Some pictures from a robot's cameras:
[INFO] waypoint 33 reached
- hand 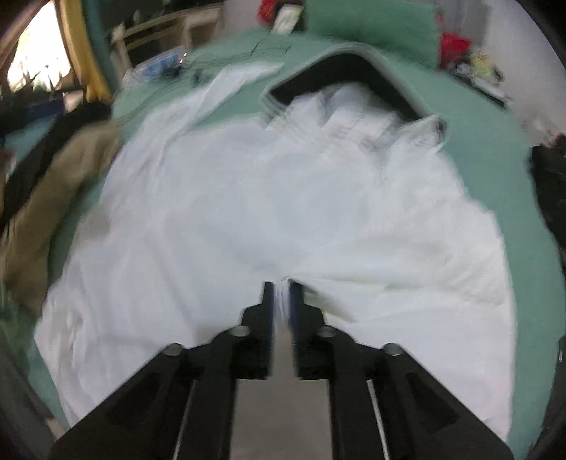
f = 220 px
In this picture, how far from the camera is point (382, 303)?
13.8 cm
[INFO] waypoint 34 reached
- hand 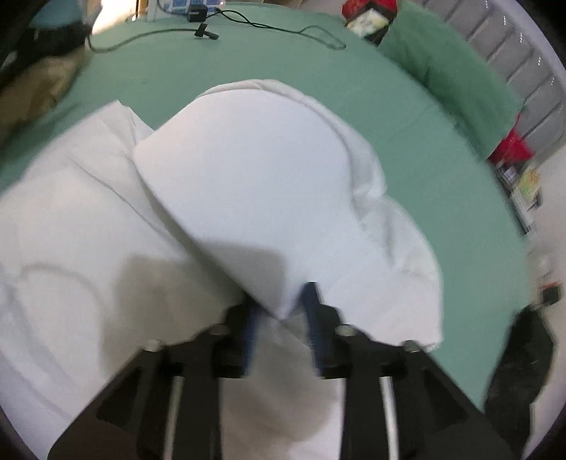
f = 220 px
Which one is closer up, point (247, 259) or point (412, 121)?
point (247, 259)
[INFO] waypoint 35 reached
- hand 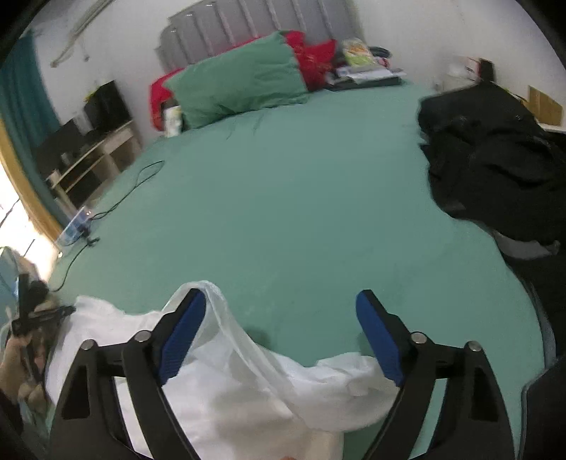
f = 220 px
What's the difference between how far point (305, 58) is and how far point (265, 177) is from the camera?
34.8 cm
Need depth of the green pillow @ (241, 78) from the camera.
74.0 cm
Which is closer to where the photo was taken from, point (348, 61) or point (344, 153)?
point (344, 153)
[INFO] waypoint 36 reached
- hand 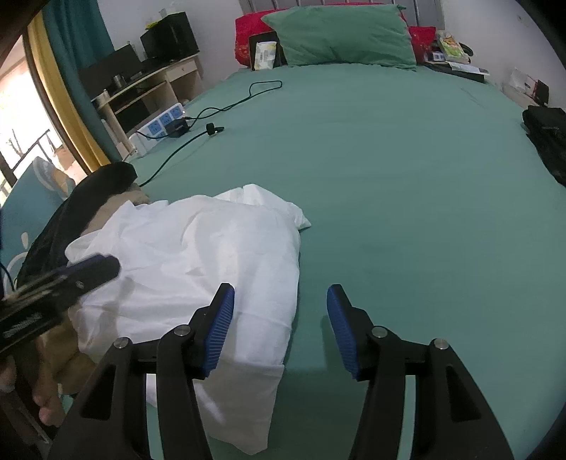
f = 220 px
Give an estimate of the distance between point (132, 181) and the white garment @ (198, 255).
23.0 cm
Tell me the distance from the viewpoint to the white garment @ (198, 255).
14.1 cm
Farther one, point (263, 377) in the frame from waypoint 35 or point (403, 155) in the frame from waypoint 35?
point (403, 155) in the frame from waypoint 35
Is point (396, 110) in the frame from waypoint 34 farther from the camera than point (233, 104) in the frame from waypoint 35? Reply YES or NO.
NO
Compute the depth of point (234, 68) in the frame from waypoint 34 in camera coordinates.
22.7 cm
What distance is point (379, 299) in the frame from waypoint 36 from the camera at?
15.0 cm
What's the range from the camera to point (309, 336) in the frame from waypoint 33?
8.0 cm
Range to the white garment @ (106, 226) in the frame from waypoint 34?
11.2 cm
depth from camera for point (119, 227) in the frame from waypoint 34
11.5 cm
